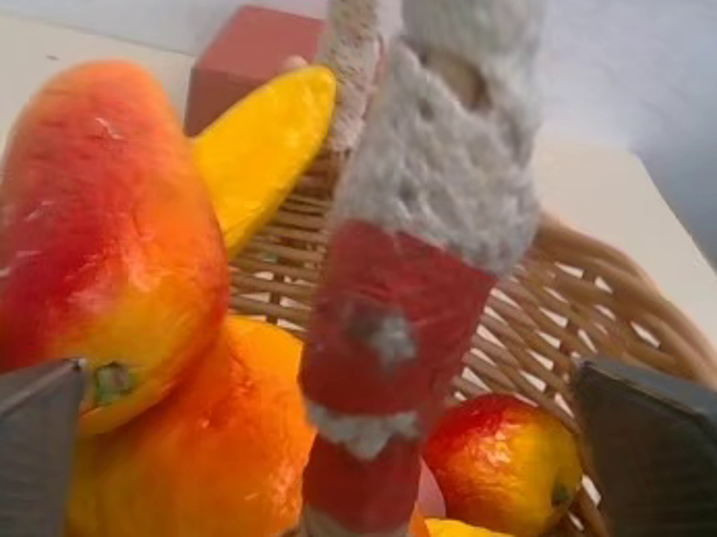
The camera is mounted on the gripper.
What distance separates the red-to-yellow mango at (104, 231) from the point at (666, 365) (inches)? Leave out the unit.
Answer: 5.8
